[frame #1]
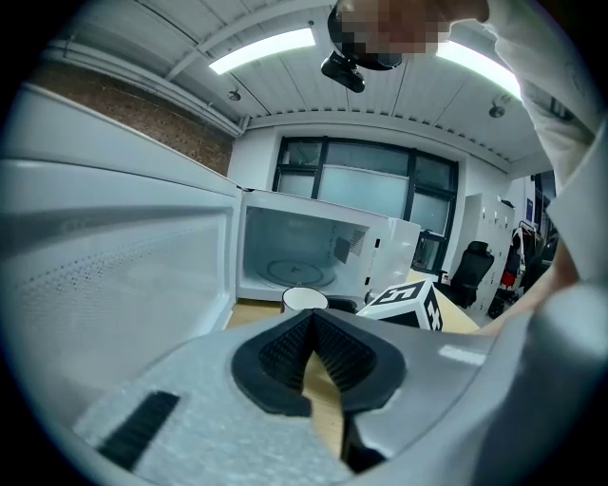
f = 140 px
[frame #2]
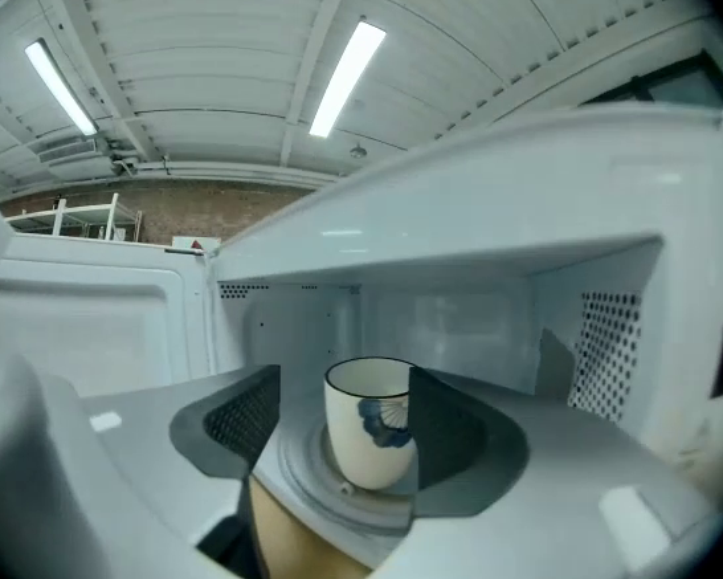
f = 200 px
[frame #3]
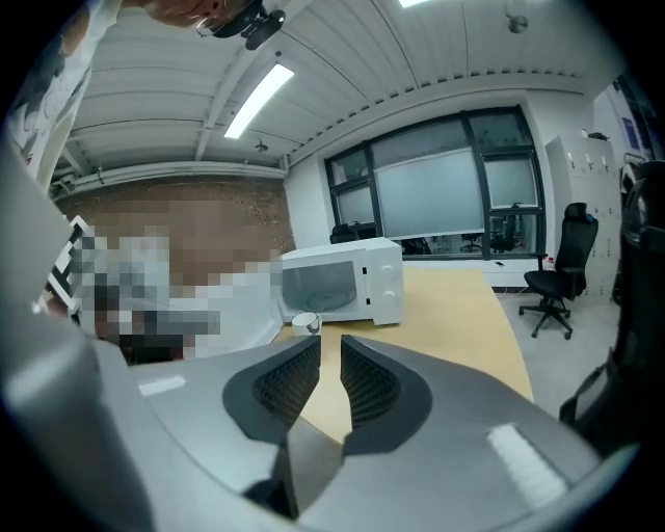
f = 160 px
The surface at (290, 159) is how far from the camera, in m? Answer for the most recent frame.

3.11 meters.

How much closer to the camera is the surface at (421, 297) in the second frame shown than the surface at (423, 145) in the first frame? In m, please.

1.53 meters.

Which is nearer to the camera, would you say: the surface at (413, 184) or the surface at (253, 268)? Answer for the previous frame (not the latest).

The surface at (413, 184).

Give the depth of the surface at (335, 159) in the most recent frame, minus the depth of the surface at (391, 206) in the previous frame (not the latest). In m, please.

2.89 meters.

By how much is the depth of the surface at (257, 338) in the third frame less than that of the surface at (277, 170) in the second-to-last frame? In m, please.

1.94 meters.

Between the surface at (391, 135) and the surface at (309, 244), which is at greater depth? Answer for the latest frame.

The surface at (309, 244).

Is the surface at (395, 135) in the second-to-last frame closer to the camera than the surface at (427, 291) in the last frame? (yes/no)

No.

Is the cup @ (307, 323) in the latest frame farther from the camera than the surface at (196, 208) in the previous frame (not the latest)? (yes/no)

No.

